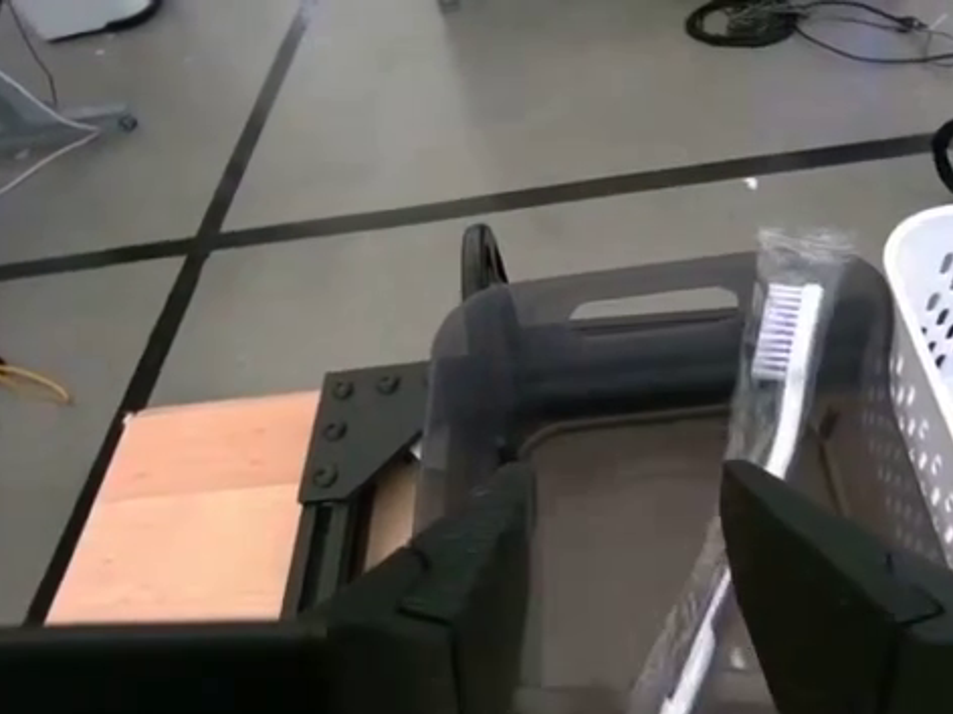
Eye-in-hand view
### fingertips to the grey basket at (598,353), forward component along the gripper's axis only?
approximately 12.5 cm

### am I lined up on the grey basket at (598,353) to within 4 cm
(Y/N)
Y

